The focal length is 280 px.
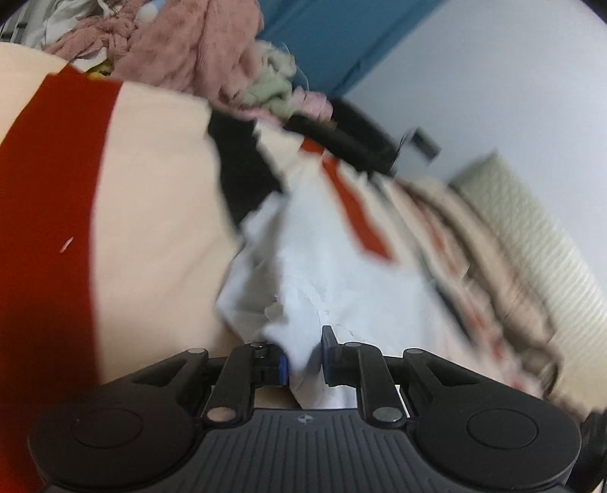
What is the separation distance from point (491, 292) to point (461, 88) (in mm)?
1101

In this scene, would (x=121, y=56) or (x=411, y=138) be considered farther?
(x=411, y=138)

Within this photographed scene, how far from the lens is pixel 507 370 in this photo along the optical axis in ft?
1.640

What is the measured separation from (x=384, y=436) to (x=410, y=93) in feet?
5.506

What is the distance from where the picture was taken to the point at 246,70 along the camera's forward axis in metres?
0.711

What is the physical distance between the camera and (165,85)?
1.744ft

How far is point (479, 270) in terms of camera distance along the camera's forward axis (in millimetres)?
734

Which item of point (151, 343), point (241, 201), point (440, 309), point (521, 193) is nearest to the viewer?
point (151, 343)

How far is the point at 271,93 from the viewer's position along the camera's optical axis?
847mm

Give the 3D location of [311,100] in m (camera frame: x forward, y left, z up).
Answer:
(1.123, -0.021, 0.743)

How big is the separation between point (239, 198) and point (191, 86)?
60.0cm

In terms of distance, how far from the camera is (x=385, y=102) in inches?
54.84

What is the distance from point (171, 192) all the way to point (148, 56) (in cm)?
55.5

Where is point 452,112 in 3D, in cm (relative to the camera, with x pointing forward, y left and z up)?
(115.4, -73.6, 77.9)

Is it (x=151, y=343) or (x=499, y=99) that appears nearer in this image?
(x=151, y=343)

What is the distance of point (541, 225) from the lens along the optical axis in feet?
2.766

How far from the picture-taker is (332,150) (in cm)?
87.8

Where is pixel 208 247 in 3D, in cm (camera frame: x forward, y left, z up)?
(19.4, 7.0, 1.3)

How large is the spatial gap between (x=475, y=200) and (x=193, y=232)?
1161 millimetres

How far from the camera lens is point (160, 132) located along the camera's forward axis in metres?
0.222

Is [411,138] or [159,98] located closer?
[159,98]

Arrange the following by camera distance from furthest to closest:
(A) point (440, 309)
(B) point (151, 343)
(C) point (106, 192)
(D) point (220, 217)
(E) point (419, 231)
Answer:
(E) point (419, 231), (A) point (440, 309), (D) point (220, 217), (C) point (106, 192), (B) point (151, 343)

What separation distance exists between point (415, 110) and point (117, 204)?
5.077 feet
